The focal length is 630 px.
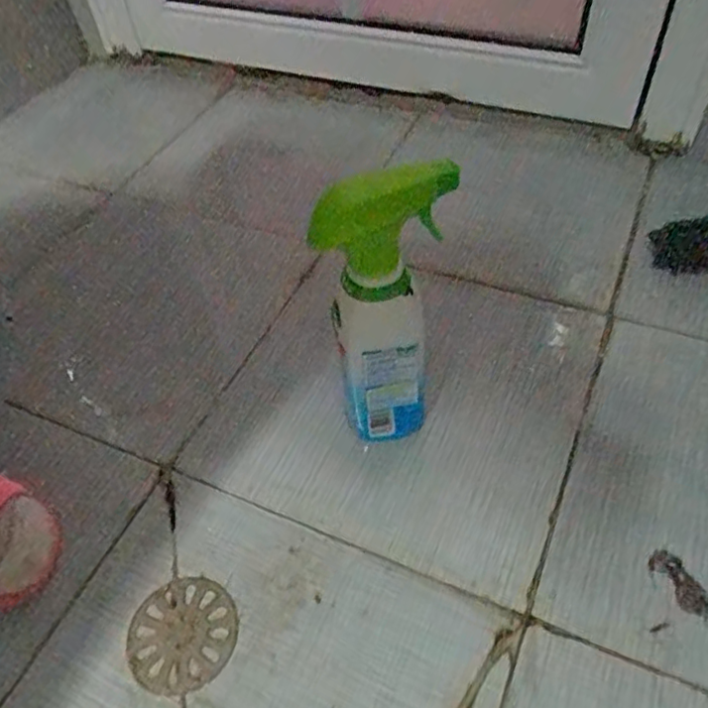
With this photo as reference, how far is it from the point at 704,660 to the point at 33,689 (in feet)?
1.452

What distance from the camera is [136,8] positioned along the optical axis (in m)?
0.915

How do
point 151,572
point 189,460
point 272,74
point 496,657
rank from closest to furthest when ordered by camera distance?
1. point 496,657
2. point 151,572
3. point 189,460
4. point 272,74

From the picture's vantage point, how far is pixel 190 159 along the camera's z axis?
98.8 centimetres

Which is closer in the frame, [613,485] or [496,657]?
[496,657]

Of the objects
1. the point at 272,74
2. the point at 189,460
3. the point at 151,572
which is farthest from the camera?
the point at 272,74

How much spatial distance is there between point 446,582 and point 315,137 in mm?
709

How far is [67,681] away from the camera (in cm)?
42.3

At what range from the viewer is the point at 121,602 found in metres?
0.456

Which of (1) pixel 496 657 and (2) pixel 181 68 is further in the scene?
(2) pixel 181 68

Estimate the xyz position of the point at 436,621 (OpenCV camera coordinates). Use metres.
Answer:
(0.057, 0.184, 0.431)

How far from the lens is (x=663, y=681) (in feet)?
1.304

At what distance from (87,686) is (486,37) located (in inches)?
30.93

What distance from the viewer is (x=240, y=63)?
3.109 ft

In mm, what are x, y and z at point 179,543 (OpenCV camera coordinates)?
(-133, 145, 477)

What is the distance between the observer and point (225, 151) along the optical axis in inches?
38.70

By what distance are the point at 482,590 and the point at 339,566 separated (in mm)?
104

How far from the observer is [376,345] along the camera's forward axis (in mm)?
436

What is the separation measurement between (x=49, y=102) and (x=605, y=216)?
31.26 inches

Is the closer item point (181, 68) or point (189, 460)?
point (189, 460)

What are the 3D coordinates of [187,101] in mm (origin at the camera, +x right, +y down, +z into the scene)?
(-260, -395, 978)

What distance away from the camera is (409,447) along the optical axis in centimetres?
53.3

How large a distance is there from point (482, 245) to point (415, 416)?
0.376 meters
